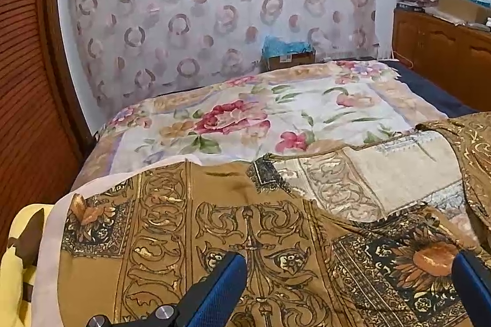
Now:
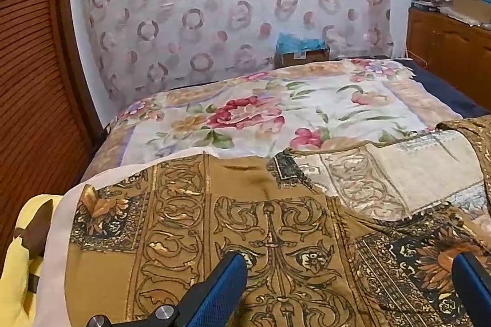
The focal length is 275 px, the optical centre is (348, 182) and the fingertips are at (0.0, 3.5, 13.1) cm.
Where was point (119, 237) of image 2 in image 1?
[107, 244]
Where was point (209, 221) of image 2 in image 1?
[191, 226]
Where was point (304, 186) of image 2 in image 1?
[282, 190]
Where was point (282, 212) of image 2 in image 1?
[260, 216]
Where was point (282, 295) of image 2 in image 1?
[261, 296]
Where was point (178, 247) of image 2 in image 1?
[162, 252]
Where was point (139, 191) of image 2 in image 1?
[125, 198]
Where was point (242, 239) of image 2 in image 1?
[222, 243]
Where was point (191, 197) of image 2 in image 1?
[173, 204]
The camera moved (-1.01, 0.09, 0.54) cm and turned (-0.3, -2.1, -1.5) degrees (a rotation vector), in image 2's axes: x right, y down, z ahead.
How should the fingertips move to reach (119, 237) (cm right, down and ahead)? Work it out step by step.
Same point in image 1: (107, 244)
Lens distortion: too large to triangulate
Depth ≈ 10.9 cm
Right of the camera ≈ -12.5 cm
Down from the camera ≈ 3.0 cm
From the fingertips = (right, down, depth) - fingertips = (-12.5, 3.0, 10.9) - (0.0, 3.5, 13.1) = (-12.5, -0.5, -2.2) cm
Between the fingers? no
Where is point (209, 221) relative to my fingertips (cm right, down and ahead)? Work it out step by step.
Same point in image 1: (191, 226)
Lens distortion: too large to triangulate
Depth ≈ 14.8 cm
Right of the camera ≈ -8.2 cm
Down from the camera ≈ 2.3 cm
From the fingertips = (right, down, depth) - fingertips = (-8.2, 2.3, 14.8) - (0.0, 3.5, 13.1) = (-8.2, -1.2, 1.7) cm
Between the fingers? no
